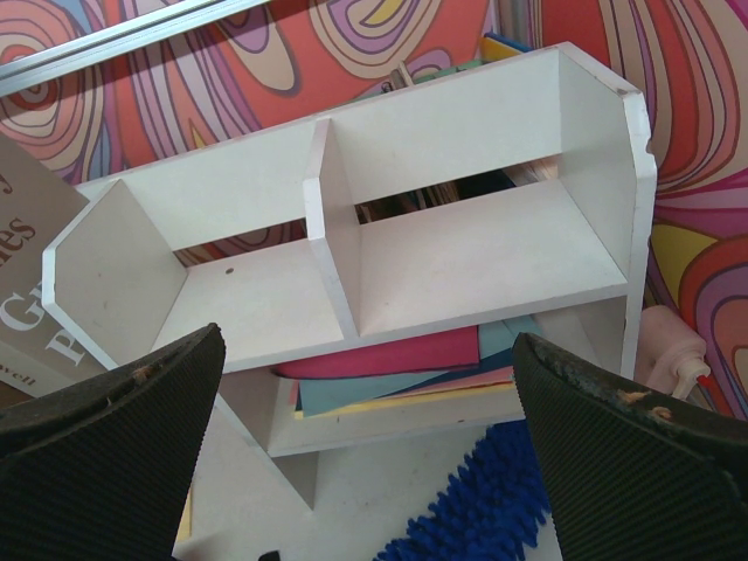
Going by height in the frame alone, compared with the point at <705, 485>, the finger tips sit higher.
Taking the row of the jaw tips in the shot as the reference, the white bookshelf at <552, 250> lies above it.
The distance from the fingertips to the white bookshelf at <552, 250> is 24.1 centimetres.
